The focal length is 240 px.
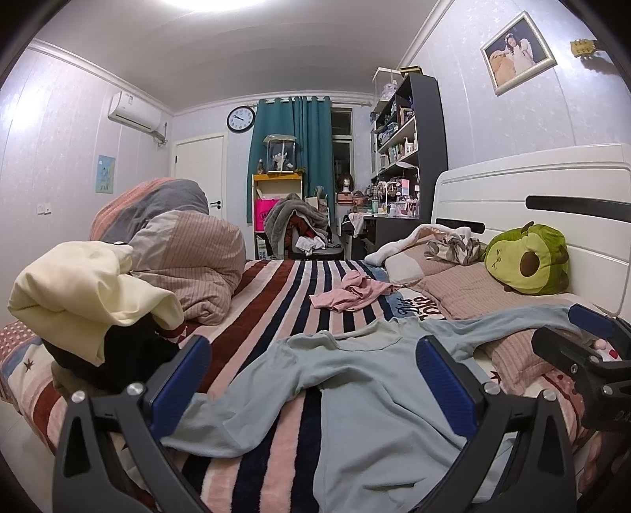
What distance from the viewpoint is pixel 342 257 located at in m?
2.285

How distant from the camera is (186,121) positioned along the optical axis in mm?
2870

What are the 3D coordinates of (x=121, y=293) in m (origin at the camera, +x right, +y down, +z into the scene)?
(-0.246, 0.034, 0.235)

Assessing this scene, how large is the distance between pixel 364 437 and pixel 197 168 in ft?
12.137

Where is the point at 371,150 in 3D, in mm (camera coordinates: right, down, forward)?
(783, -1584, 2964)

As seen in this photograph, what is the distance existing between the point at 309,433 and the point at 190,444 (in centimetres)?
17.0

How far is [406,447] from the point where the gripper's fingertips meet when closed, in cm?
25.8

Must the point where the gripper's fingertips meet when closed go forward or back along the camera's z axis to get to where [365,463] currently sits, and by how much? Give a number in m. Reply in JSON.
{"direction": "forward", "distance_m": 0.088}

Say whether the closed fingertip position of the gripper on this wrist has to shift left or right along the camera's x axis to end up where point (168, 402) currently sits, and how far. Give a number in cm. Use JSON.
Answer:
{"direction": "left", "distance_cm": 5.5}

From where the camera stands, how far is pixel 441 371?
0.088m

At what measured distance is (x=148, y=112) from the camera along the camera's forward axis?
2.070m

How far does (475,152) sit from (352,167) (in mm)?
2087

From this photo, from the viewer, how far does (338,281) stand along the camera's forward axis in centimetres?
110.0

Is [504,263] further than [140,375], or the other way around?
[504,263]

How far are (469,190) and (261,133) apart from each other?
272.5 centimetres

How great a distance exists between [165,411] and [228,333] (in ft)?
1.864

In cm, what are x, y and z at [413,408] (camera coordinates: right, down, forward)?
(15.3, 22.0, 30.5)

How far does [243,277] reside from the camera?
1123mm

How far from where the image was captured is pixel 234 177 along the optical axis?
10.102 feet

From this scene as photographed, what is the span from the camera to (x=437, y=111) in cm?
142.9

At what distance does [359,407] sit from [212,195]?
134.36 inches

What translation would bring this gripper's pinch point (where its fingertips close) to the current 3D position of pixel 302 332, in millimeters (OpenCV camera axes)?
(-31, 139, 499)

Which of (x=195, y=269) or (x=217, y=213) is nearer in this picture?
(x=195, y=269)

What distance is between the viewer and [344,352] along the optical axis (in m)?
0.488

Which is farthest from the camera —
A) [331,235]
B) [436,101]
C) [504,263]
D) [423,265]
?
[331,235]

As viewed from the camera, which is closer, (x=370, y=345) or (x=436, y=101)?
(x=370, y=345)

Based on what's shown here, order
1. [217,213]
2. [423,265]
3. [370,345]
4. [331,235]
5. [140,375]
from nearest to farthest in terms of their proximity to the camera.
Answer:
[140,375]
[370,345]
[423,265]
[331,235]
[217,213]
